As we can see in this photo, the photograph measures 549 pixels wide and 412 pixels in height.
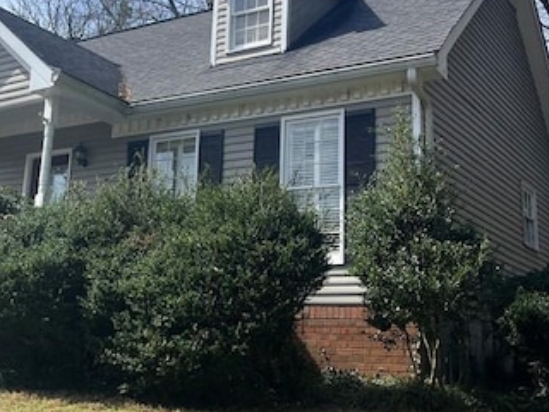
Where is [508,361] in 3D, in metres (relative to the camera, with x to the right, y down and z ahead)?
(3.00, 1.98, 10.71)

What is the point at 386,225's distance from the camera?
8917 millimetres

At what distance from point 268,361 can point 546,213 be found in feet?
33.2

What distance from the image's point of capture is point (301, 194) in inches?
444

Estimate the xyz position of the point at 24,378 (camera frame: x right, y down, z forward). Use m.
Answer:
(-3.01, 2.07, 9.44)

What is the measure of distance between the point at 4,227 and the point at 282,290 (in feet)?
13.8

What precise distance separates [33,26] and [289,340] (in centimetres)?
810

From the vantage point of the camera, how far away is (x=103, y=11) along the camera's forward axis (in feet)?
93.4

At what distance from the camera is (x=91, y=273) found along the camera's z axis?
9.08 m

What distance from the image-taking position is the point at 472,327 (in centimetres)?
1108

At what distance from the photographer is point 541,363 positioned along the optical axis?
9.48 m

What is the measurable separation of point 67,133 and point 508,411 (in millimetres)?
8935

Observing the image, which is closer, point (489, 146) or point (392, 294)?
point (392, 294)

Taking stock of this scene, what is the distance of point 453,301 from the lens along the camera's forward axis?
27.4 feet

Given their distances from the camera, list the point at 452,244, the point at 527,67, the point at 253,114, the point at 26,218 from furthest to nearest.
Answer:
the point at 527,67 > the point at 253,114 > the point at 26,218 > the point at 452,244

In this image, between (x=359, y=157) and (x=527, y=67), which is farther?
(x=527, y=67)

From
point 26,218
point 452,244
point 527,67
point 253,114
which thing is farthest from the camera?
point 527,67

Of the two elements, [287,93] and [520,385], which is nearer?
[520,385]

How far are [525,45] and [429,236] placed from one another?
28.0 ft

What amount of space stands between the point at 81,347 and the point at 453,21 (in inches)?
263

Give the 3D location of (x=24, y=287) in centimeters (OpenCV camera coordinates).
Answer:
(-290, 95, 904)

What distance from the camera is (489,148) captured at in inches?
524

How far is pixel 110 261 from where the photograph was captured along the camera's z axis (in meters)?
9.15
